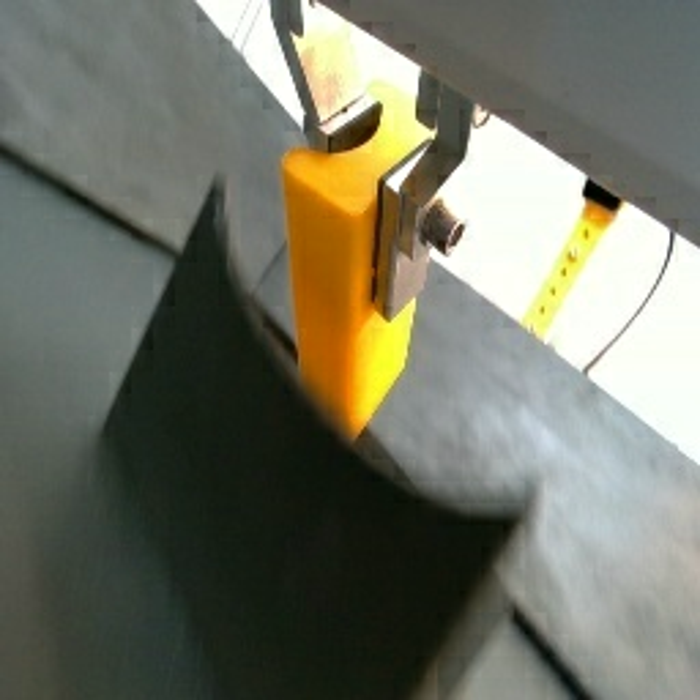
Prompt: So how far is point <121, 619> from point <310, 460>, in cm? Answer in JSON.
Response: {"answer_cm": 5.2}

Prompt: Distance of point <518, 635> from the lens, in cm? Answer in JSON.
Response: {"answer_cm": 26.3}

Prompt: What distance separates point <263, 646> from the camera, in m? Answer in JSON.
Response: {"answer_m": 0.101}

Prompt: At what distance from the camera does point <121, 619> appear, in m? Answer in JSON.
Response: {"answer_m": 0.100}

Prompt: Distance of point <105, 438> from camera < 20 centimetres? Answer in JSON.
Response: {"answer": true}

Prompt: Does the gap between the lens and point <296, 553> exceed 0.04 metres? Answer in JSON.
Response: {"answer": true}

